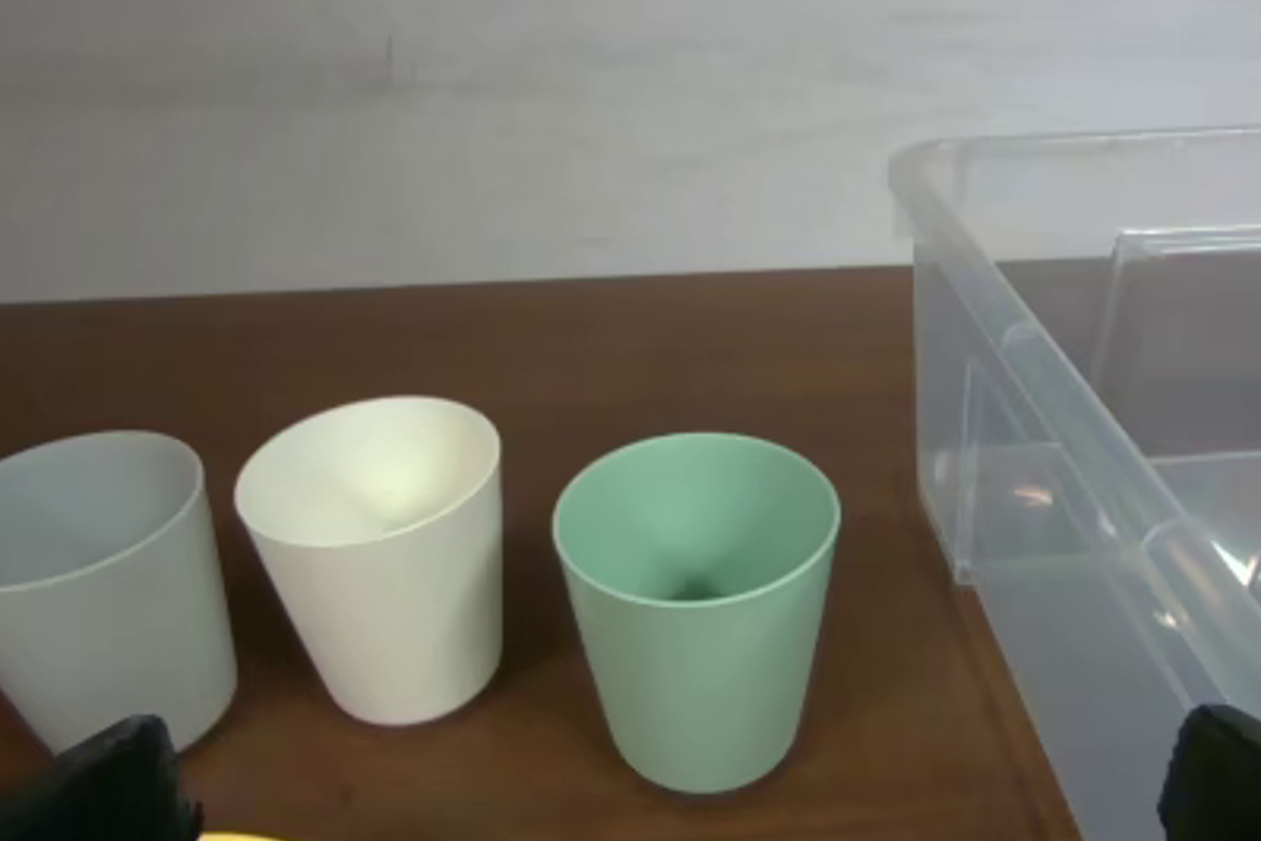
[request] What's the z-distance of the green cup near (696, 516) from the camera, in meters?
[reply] About 0.320 meters
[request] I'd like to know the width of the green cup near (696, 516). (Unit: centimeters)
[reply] About 6.7 centimeters
